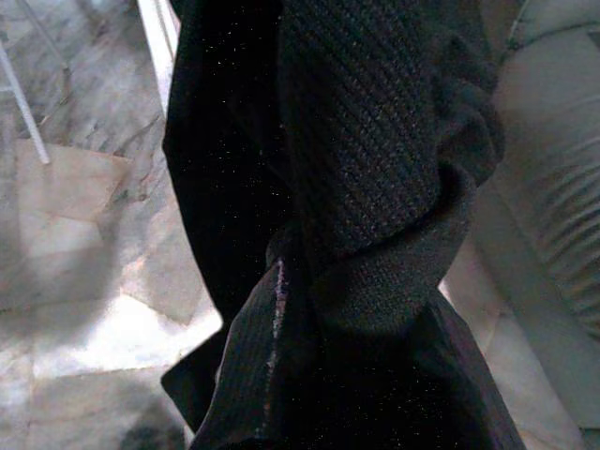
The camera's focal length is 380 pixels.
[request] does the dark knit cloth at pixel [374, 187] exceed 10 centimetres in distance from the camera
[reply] no
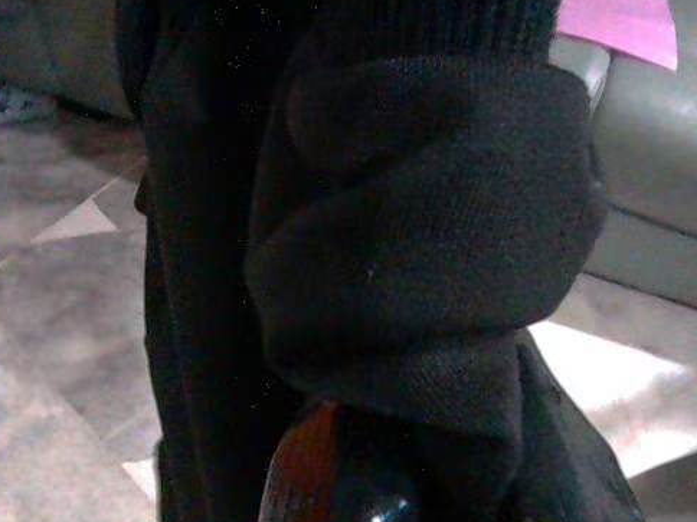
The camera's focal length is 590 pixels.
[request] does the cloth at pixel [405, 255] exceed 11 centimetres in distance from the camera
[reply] no
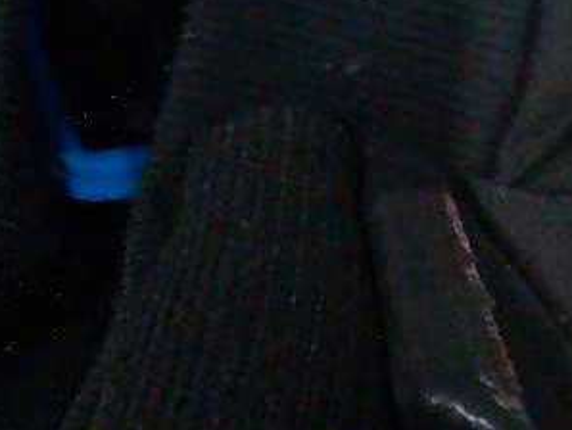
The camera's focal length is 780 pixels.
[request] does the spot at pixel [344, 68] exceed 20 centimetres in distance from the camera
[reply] no
